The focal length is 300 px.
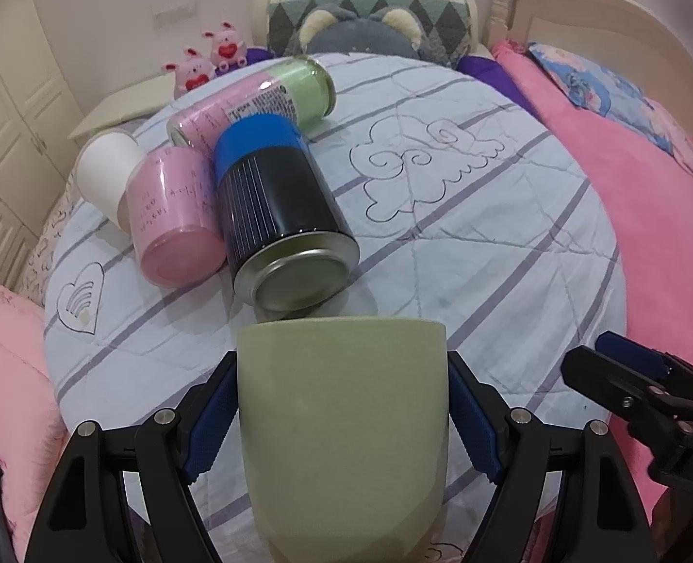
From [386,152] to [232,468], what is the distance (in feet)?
0.803

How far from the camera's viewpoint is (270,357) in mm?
84

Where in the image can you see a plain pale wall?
(119,0)

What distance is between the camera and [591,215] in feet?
0.631

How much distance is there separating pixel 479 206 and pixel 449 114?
127 millimetres

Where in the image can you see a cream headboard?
[604,29]

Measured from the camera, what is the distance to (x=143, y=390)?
0.141 metres

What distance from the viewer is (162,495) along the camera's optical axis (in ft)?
0.142

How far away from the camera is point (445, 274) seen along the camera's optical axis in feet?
0.567

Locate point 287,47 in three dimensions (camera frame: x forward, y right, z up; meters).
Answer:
(0.736, -0.187, 0.756)

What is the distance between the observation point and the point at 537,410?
0.128 metres

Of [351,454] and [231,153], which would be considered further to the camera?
[231,153]

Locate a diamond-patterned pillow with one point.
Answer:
(371, 0)

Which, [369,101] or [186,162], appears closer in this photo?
[186,162]

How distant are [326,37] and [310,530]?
96.3cm

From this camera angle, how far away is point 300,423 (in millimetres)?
78

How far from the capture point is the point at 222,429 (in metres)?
0.087

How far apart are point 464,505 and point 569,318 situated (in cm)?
12.8

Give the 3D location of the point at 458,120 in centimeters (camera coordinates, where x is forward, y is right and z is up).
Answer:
(25.1, 11.2, 15.9)

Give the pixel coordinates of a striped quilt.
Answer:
[469, 209]

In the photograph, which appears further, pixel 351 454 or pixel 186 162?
pixel 186 162
